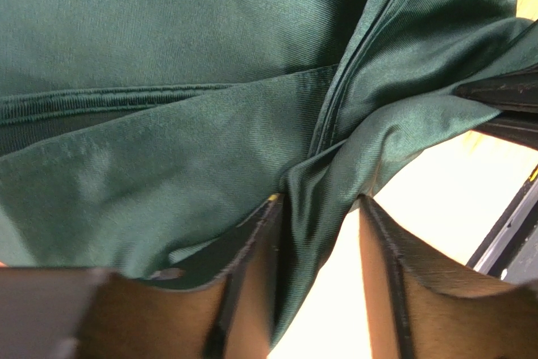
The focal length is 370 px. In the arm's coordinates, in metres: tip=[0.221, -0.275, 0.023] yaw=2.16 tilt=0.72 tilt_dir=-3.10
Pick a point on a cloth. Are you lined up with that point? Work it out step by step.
Cloth: pixel (190, 81)
Going straight down, the gripper lands at: (320, 204)
Gap right in the image ≈ -0.045 m
Gap up in the image ≈ 0.049 m
Image right, in the arm's axes = (cos(yaw), sin(yaw)) = (cos(2.16), sin(2.16)) = (-0.556, 0.831)
Image up, in the arm's axes = (-sin(yaw), cos(yaw)) = (-0.831, -0.556)
Move = gap right × image right + gap up × image up = -0.045 × (-0.556, 0.831) + 0.049 × (-0.831, -0.556) = (-0.016, -0.065) m
New position = tip + move = (0.221, -0.275) + (-0.016, -0.065) = (0.205, -0.340) m
Length of the move = √((-0.016)² + (-0.065)²) = 0.067 m
Lined up (within 0.02 m)? 0.067 ≥ 0.02, so no
